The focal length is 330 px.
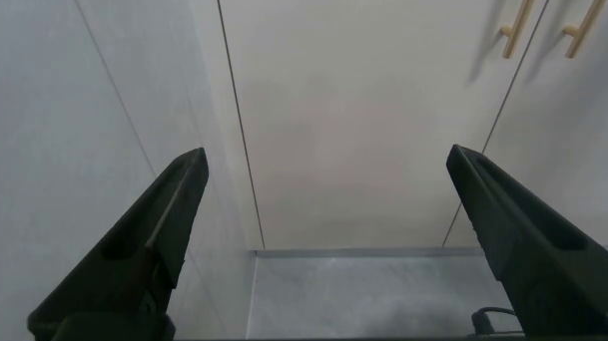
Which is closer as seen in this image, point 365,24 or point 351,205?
point 365,24

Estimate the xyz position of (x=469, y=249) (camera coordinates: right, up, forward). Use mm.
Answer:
(396, -189, 762)

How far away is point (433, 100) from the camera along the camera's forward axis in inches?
18.35

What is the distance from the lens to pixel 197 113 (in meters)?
0.38

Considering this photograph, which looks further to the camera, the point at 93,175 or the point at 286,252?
the point at 286,252

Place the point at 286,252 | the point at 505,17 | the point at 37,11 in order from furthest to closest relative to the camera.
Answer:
1. the point at 286,252
2. the point at 505,17
3. the point at 37,11

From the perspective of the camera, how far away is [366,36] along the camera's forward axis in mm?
403

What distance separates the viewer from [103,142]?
210mm

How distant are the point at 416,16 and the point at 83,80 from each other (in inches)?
14.08

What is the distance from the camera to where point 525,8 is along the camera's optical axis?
369mm

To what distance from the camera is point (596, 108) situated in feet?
1.55

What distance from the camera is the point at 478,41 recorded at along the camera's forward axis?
0.41 metres

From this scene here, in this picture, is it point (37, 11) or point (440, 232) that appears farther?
point (440, 232)

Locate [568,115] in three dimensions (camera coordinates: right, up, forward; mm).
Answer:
(402, 84, 482)

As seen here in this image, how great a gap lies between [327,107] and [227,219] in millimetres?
243

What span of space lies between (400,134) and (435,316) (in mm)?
444

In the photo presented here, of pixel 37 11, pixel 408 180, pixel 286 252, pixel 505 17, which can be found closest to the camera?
pixel 37 11

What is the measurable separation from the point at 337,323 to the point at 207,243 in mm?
405

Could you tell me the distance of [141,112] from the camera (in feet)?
0.84

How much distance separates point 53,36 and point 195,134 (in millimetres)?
209

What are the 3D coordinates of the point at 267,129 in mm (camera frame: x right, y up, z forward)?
(-55, 63, 495)

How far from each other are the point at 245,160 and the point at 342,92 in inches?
7.68

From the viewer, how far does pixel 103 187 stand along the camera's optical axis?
0.21m
